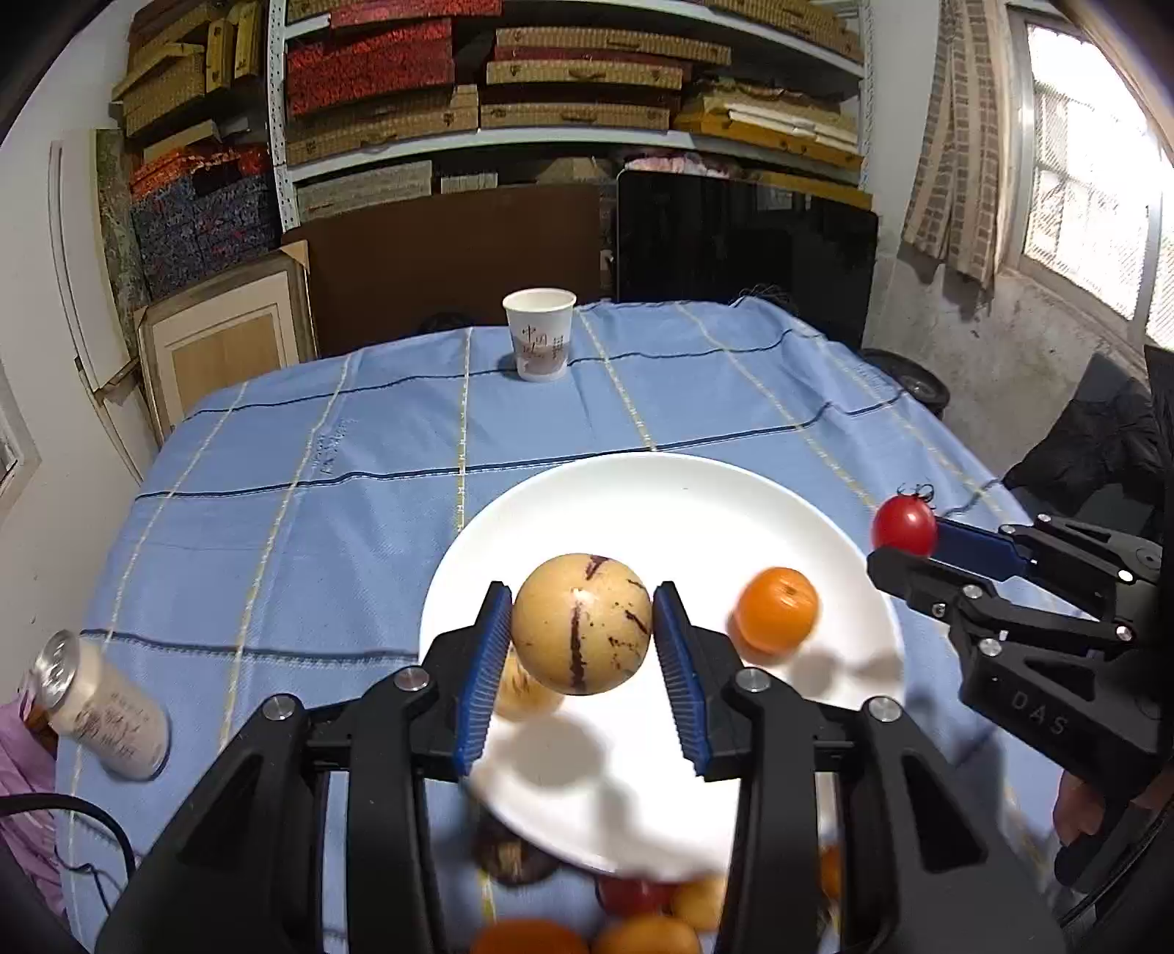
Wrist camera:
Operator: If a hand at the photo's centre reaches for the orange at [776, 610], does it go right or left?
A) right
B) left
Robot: A)
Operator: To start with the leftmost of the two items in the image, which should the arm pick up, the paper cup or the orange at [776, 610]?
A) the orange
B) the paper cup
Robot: B)
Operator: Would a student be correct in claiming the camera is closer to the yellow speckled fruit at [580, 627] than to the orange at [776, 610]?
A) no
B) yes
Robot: B)
